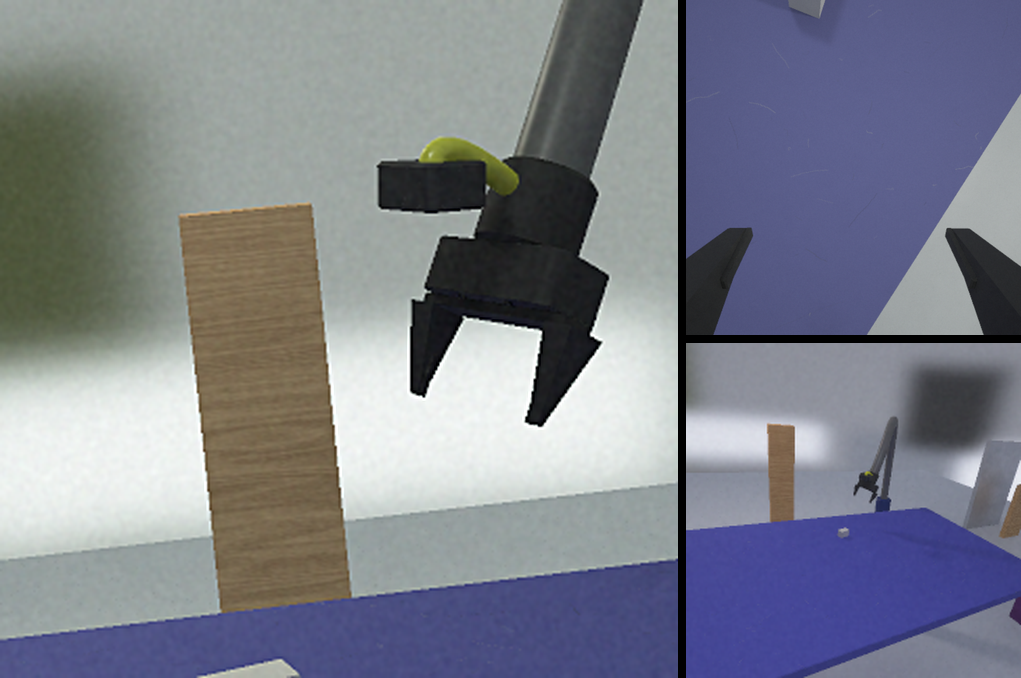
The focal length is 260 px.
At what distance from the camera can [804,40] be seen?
213 mm

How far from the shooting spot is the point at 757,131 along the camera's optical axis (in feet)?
0.69

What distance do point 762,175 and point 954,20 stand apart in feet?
0.71

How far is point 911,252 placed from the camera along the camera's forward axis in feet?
0.79

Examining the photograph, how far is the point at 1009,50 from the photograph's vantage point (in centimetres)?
24.6

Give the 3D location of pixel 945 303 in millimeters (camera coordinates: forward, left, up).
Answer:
(1202, -411, -605)

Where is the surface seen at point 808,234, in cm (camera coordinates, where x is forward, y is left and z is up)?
(22.3, 3.8, -5.6)

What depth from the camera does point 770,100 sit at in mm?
212

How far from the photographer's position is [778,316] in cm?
22.3

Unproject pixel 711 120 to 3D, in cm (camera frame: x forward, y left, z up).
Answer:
(20.5, 11.1, 3.7)

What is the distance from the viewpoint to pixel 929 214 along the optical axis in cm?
24.1

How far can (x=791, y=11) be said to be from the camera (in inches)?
8.28

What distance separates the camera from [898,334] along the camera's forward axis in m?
1.17

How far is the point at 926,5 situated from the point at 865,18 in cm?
5.7

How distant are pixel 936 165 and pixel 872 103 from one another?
0.08 meters
